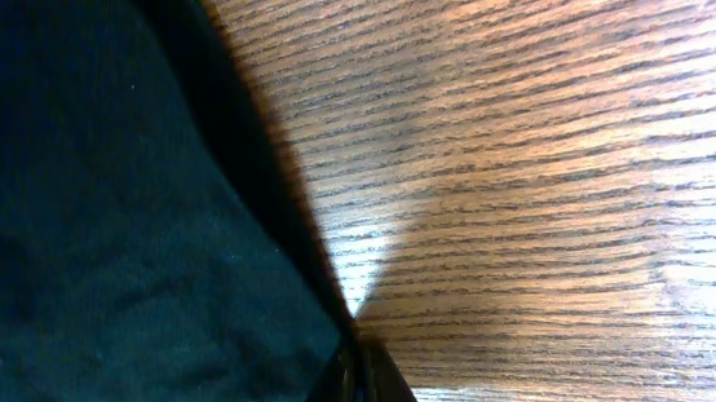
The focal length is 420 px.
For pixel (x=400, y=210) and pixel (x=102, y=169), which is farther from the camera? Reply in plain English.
It would be pixel (x=102, y=169).
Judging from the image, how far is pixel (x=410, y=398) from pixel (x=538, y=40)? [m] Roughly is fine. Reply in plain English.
The distance is about 0.06m.
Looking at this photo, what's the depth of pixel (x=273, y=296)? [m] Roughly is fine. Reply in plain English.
Roughly 0.10m.
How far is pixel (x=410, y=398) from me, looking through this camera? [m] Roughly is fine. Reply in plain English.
I'd estimate 0.07m.
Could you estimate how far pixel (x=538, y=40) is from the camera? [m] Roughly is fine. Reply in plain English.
Estimated at 0.06m.
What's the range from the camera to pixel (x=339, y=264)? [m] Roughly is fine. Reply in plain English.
The camera is 0.09m from pixel (x=339, y=264).
